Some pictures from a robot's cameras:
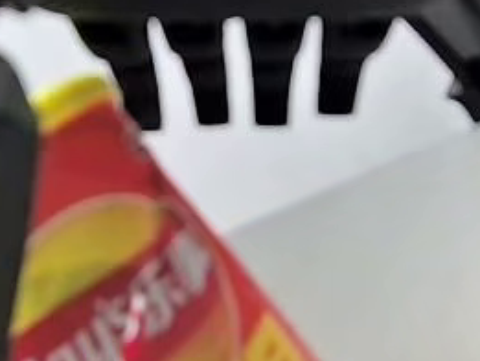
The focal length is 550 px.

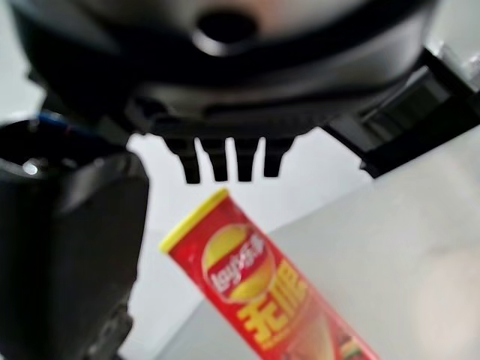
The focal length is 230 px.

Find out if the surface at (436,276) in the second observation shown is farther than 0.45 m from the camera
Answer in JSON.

{"result": false}

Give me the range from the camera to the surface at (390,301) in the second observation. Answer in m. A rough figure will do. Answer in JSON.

{"result_m": 0.25}

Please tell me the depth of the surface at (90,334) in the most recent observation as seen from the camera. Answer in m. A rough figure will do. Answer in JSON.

{"result_m": 0.07}

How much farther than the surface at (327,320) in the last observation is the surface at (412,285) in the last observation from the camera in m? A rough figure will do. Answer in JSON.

{"result_m": 0.10}

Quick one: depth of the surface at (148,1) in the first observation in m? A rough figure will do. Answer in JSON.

{"result_m": 0.07}

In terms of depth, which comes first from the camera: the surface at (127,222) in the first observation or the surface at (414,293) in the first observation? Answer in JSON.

{"result": "surface at (127,222) in the first observation"}

